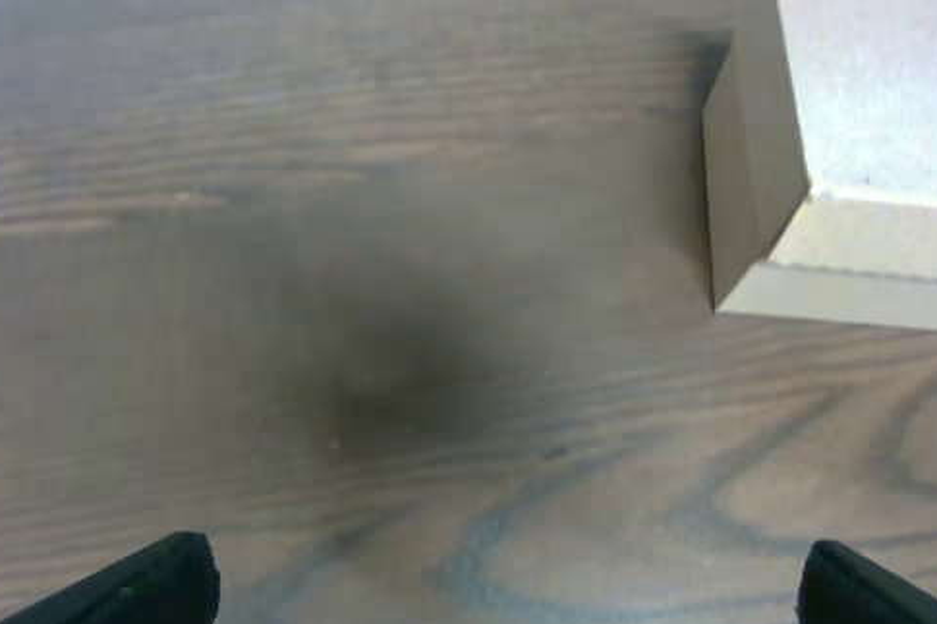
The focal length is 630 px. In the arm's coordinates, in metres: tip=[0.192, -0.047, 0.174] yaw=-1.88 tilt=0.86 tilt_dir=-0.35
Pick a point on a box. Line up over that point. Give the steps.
Box: at (912, 114)
Going straight down, the gripper lands at: (481, 600)
Error right in the picture ≈ 0.161 m
Error up in the picture ≈ 0.170 m
Picture right, in the arm's axes = (cos(yaw), sin(yaw)) = (cos(-1.88), sin(-1.88)) = (-0.304, -0.953)
Picture up, in the arm's axes = (-sin(yaw), cos(yaw)) = (0.953, -0.304)
Move = error right * picture right + error up * picture up = 0.161 * (-0.304, -0.953) + 0.170 * (0.953, -0.304) = (0.113, -0.205) m
New position = tip + move = (0.192, -0.047) + (0.113, -0.205) = (0.305, -0.252) m
Distance to move = sqrt(0.113^2 + (-0.205)^2) = 0.234 m
Lined up to begin with (within 0.02 m)? 0.234 >= 0.02, so no
